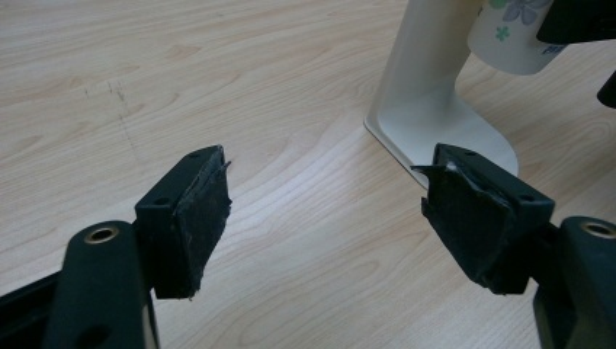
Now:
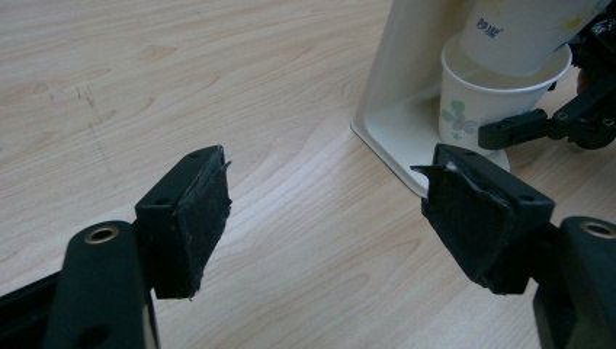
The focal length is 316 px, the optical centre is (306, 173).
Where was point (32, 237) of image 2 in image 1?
[69, 216]
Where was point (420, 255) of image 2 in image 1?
[429, 245]
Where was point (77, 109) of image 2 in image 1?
[109, 102]
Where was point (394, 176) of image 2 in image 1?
[405, 171]
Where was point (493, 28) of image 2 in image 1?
[502, 32]
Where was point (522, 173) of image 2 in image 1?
[531, 171]
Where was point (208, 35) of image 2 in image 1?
[230, 36]
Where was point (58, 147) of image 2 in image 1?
[92, 136]
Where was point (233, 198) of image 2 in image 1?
[251, 187]
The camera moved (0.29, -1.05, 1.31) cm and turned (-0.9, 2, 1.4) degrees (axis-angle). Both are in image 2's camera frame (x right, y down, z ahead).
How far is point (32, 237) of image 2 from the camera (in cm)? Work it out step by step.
In image 1: (69, 216)
Lens distortion: small
Without the rotation = (69, 216) rotated by (0.9, -2, -1.4) degrees = (53, 218)
Parallax in x = 53 - 32 = 21 px
Pixels from centre = 53 - 306 = -253 px
Depth = (focal length * move right - pixels from centre * move ahead) / parallax = (316 * 0.29 - (-253) * 1.31) / 21 = (91.64 - (-331.43)) / 21 = 423.07 / 21 = 20.1 cm
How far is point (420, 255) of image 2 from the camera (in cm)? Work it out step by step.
In image 1: (429, 245)
Lens distortion: small
Without the rotation = (429, 245) rotated by (0.9, -2, -1.4) degrees = (418, 236)
Parallax in y = 236 - 255 = -19 px
Pixels from centre = 236 - 173 = 63 px
Depth = (focal length * move down - pixels from centre * move ahead) / parallax = (316 * (-1.05) - 63 * 1.31) / (-19) = (-331.8 - 82.53) / (-19) = -414.33 / (-19) = 21.8 cm
